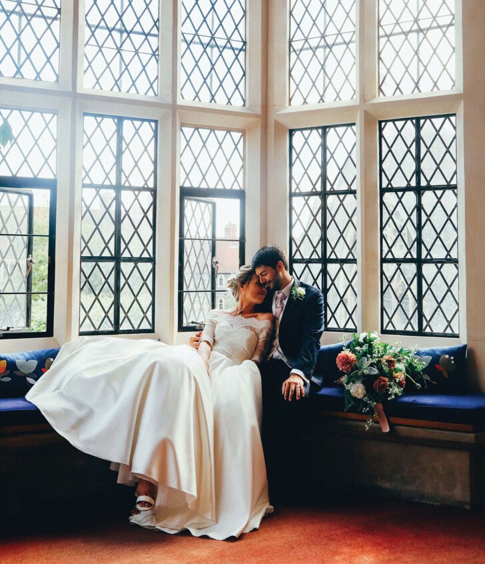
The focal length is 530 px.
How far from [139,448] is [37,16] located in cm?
381

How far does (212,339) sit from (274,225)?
143 cm

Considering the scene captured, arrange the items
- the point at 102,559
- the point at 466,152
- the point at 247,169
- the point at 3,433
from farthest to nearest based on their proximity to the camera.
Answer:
the point at 247,169 > the point at 466,152 > the point at 3,433 > the point at 102,559

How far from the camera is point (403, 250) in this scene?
4.59 metres

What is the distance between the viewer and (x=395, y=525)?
123 inches

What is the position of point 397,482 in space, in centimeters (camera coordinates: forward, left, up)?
(358, -105, -136)

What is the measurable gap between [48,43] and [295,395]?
3648mm

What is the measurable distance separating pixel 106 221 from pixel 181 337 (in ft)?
4.05

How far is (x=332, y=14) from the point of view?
4883 mm

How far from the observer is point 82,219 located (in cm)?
462

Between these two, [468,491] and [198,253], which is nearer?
[468,491]

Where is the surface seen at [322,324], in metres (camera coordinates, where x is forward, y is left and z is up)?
(4.03, -0.61, -0.32)

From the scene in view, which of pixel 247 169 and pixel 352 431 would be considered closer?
pixel 352 431

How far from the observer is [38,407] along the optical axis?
11.0ft

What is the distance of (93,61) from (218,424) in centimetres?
340

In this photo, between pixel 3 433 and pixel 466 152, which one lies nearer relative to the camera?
pixel 3 433

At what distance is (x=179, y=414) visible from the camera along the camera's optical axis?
3018 mm

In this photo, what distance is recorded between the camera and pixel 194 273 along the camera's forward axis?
4871mm

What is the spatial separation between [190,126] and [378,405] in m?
3.01

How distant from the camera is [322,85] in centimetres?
489

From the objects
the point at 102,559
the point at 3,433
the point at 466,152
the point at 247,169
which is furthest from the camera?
the point at 247,169

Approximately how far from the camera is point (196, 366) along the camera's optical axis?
3.30m

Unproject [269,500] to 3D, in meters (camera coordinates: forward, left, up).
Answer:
(3.50, -0.18, -1.45)
